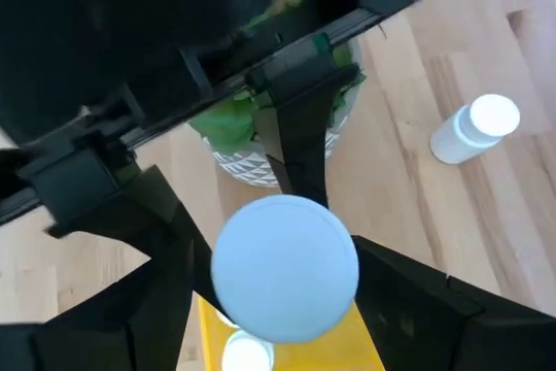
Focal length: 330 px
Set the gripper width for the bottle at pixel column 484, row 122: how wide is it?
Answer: About 0.041 meters across.
